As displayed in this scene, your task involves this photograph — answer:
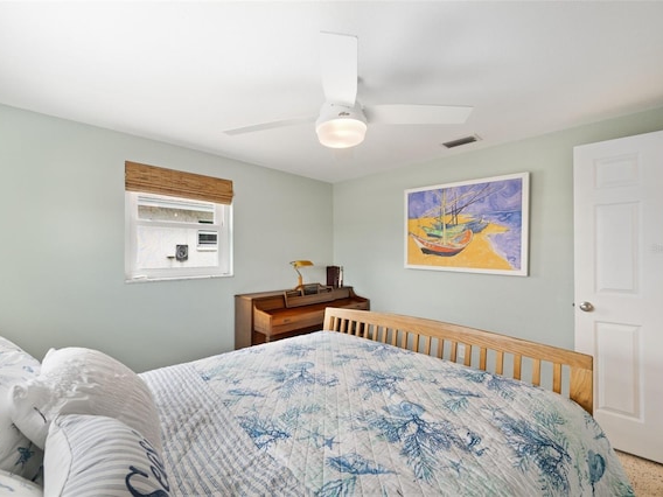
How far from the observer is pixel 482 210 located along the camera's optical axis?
2.79m

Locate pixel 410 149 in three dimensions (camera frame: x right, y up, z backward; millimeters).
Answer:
(739, 934, -2856)

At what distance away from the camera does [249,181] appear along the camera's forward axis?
10.4 ft

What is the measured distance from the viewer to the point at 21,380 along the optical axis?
0.85m

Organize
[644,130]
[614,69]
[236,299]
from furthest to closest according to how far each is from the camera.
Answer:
[236,299] → [644,130] → [614,69]

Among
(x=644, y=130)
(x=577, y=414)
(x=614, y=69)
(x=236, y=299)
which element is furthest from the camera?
(x=236, y=299)

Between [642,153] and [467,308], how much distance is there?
1.65m

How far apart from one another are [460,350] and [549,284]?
0.97 m

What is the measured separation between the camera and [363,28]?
1.30 m

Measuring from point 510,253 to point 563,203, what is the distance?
533 millimetres

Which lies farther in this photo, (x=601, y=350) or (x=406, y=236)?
(x=406, y=236)

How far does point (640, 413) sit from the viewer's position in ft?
6.63

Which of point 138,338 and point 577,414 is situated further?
point 138,338

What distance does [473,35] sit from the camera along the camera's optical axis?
1363mm

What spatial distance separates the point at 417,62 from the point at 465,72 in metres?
0.30

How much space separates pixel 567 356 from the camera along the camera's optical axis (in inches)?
53.8

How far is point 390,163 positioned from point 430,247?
101 centimetres

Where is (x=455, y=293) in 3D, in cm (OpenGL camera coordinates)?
(122, -44, -299)

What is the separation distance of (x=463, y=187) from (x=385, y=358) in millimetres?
1943

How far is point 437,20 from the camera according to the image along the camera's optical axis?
50.0 inches

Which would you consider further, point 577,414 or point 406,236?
point 406,236

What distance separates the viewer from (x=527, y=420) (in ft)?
3.63

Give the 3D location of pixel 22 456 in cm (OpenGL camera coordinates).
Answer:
(-74, -50, -68)
